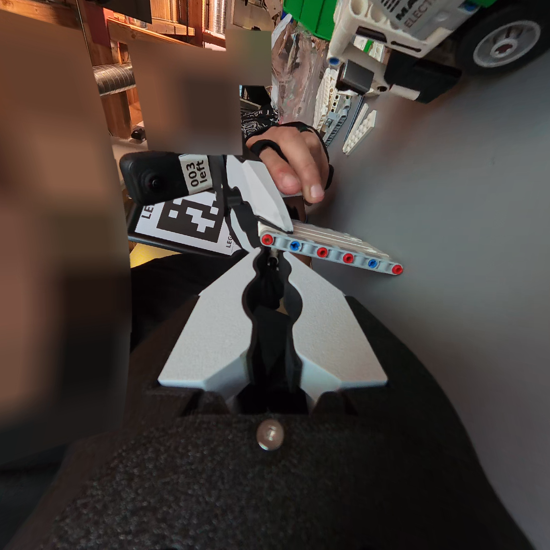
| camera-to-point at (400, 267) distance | 13.8 centimetres |
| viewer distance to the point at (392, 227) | 15.7 centimetres |
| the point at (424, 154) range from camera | 14.0 centimetres |
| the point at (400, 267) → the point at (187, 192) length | 21.2 centimetres |
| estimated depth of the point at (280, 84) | 45.1 centimetres |
